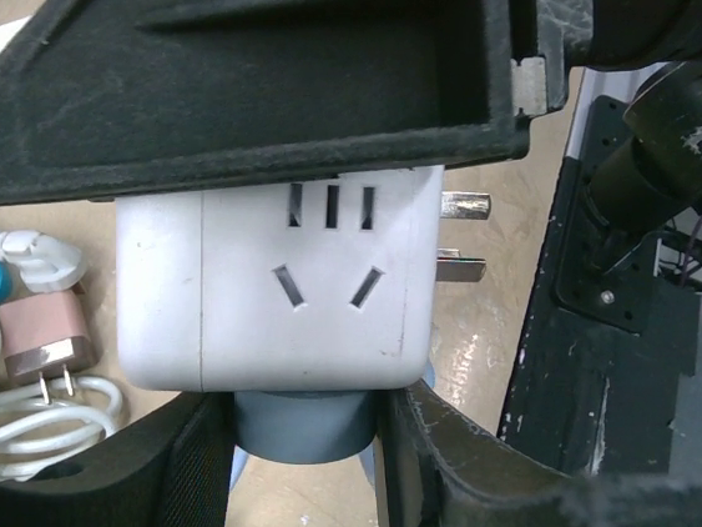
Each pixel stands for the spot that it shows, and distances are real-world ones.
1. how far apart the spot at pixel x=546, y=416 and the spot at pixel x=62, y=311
0.303 meters
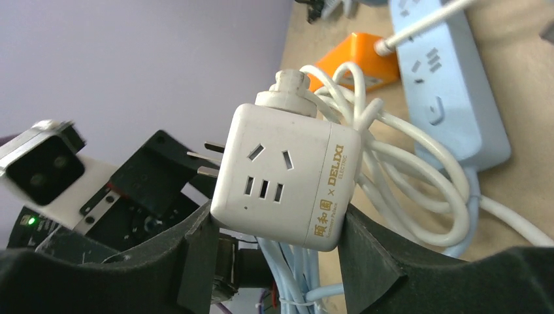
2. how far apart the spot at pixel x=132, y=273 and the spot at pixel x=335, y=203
0.081 meters
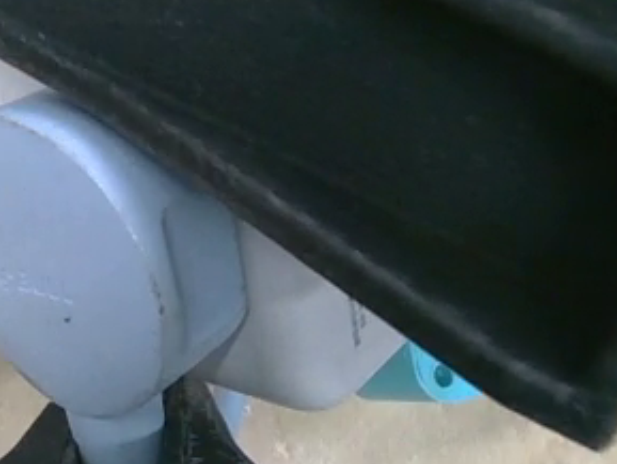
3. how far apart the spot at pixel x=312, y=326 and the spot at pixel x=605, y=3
0.051 meters
